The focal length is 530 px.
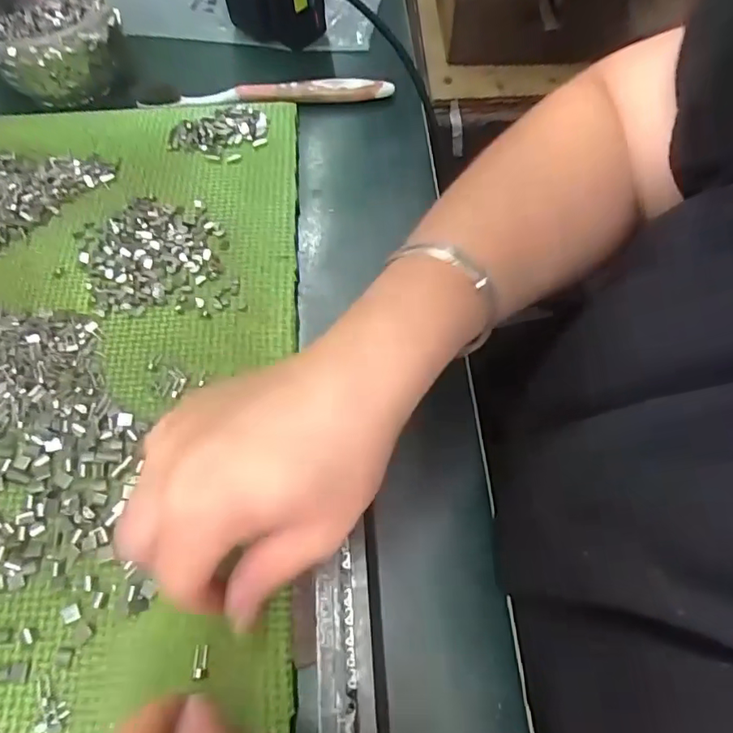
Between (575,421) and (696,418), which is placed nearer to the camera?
(696,418)

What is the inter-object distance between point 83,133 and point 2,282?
133 millimetres

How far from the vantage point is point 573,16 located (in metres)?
0.397

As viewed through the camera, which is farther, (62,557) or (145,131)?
(145,131)

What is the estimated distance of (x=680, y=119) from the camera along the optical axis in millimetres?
227

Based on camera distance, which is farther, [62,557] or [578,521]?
[62,557]

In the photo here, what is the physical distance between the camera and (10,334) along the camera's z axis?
287 mm

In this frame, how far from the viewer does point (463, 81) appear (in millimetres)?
421

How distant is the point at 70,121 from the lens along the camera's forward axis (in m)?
0.381

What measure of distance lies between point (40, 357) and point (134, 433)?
0.239 feet

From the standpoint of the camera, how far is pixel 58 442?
262 mm

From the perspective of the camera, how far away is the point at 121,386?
0.913 feet

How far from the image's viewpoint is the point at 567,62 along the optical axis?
1.393 feet

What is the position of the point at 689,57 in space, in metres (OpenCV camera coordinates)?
(0.142, -0.135, 0.233)

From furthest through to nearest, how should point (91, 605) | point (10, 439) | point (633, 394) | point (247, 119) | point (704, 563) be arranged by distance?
point (247, 119), point (10, 439), point (91, 605), point (633, 394), point (704, 563)

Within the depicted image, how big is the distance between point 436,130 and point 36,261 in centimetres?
30.2

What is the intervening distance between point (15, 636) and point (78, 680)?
0.035 metres

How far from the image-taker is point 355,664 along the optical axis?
0.651 feet

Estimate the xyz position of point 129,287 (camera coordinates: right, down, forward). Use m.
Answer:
(-0.136, -0.045, 0.305)

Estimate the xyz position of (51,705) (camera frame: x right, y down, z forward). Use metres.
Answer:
(-0.125, 0.135, 0.211)

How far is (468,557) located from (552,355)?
0.099 metres

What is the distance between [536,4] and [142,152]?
1.006 ft

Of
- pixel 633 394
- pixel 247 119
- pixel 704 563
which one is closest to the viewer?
pixel 704 563
